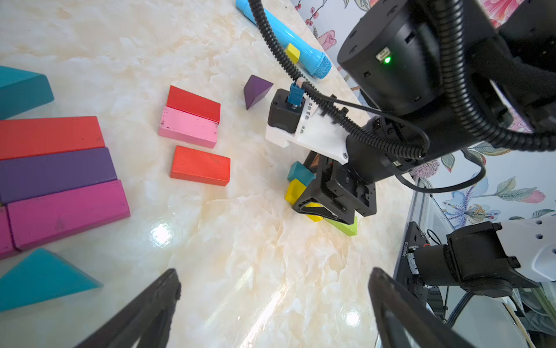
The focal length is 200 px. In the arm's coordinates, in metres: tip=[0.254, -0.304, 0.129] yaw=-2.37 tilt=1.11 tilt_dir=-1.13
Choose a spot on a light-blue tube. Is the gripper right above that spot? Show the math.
Light-blue tube: pixel (313, 58)
Where the gripper would land: (205, 286)
Gap right in the image: about 0.146 m
Gap up in the image: about 0.404 m
Image right, in the arm's axes = (cos(yaw), sin(yaw)) = (cos(-2.37), sin(-2.37)) = (-0.717, -0.697)
Image up, in the arm's axes = (-sin(yaw), cos(yaw)) = (0.697, -0.717)
Move = gap right * image right + gap up * image up = 0.146 * (-0.717, -0.697) + 0.404 * (0.697, -0.717) = (0.177, -0.391) m
Target = tip + move = (0.254, -0.304) + (0.177, -0.391) = (0.431, -0.695) m
Length of the move = sqrt(0.177^2 + (-0.391)^2) = 0.429 m
Lined up (within 0.02 m)? 0.429 >= 0.02, so no
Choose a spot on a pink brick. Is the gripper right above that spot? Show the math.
Pink brick: pixel (186, 127)
Where the gripper would land: (205, 286)
Gap right in the image: about -0.052 m
Gap up in the image: about 0.144 m
Image right, in the arm's axes = (cos(yaw), sin(yaw)) = (cos(-2.37), sin(-2.37)) = (-0.717, -0.697)
Image up, in the arm's axes = (-sin(yaw), cos(yaw)) = (0.697, -0.717)
Move = gap right * image right + gap up * image up = -0.052 * (-0.717, -0.697) + 0.144 * (0.697, -0.717) = (0.138, -0.067) m
Target = tip + move = (0.254, -0.304) + (0.138, -0.067) = (0.392, -0.371) m
Length of the move = sqrt(0.138^2 + (-0.067)^2) = 0.153 m
Lined up (within 0.02 m)? 0.153 >= 0.02, so no
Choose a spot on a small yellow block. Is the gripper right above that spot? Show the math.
Small yellow block: pixel (296, 189)
Where the gripper would land: (205, 286)
Gap right in the image: about 0.100 m
Gap up in the image: about 0.111 m
Image right, in the arm's axes = (cos(yaw), sin(yaw)) = (cos(-2.37), sin(-2.37)) = (-0.717, -0.697)
Image up, in the arm's axes = (-sin(yaw), cos(yaw)) = (0.697, -0.717)
Move = gap right * image right + gap up * image up = 0.100 * (-0.717, -0.697) + 0.111 * (0.697, -0.717) = (0.006, -0.149) m
Target = tip + move = (0.254, -0.304) + (0.006, -0.149) = (0.260, -0.453) m
Length of the move = sqrt(0.006^2 + (-0.149)^2) = 0.149 m
Lined up (within 0.02 m)? 0.149 >= 0.02, so no
